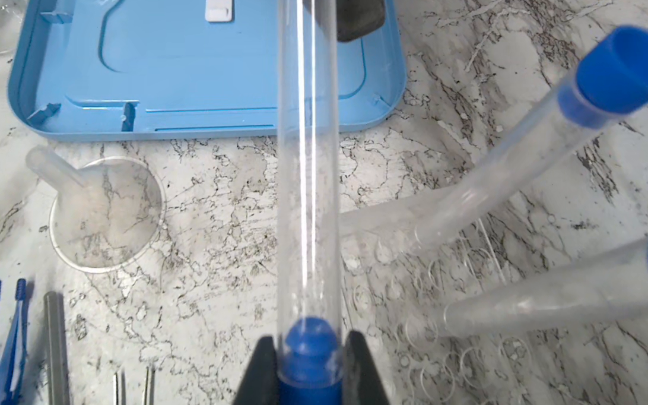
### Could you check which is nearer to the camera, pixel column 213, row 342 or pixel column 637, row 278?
pixel column 637, row 278

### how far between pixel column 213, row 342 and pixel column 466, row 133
Estimated: 19 cm.

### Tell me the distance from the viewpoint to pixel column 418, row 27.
Depth: 28 cm.

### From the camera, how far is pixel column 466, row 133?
26 cm or so.

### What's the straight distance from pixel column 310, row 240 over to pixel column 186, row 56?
21 cm or so.

